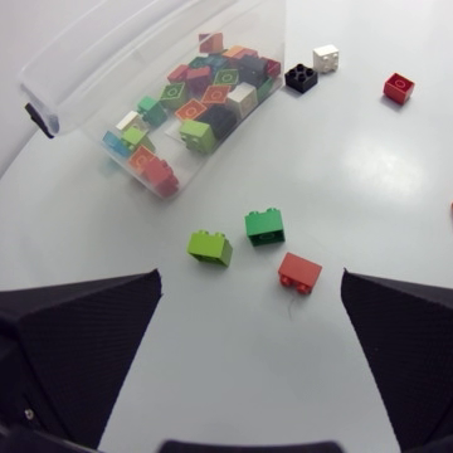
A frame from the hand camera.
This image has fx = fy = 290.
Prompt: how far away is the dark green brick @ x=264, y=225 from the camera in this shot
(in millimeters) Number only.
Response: 244

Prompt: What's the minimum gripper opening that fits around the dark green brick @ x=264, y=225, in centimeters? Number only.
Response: 3.2

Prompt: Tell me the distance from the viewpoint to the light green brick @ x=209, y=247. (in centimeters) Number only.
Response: 24.4

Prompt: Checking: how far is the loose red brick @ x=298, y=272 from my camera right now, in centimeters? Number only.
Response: 22.2

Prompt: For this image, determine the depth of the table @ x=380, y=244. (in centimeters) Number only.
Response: 24.9

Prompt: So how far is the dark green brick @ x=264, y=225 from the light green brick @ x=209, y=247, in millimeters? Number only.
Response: 51

